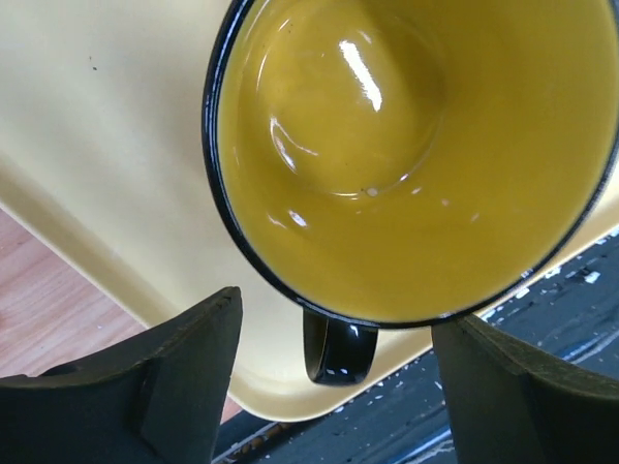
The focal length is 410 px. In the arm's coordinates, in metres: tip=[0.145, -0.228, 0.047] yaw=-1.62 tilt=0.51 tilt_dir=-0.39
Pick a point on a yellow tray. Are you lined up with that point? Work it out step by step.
Yellow tray: pixel (101, 165)
Where the gripper would land: (335, 301)
Offset right in the image: about -0.083 m
Offset up in the image: about 0.045 m
Image right, in the arm's axes = (cos(yaw), sin(yaw)) = (cos(-1.62), sin(-1.62)) = (-0.049, -0.999)
Image up, in the arm's axes = (-sin(yaw), cos(yaw)) = (0.999, -0.049)
Move = offset right * image right + offset up * image up = -0.083 * (-0.049, -0.999) + 0.045 * (0.999, -0.049) = (0.049, 0.081) m
New position = tip + move = (0.145, -0.228) + (0.049, 0.081) = (0.194, -0.147) m
Length of the move = sqrt(0.049^2 + 0.081^2) = 0.095 m
Lined up (within 0.02 m)? 0.095 >= 0.02, so no
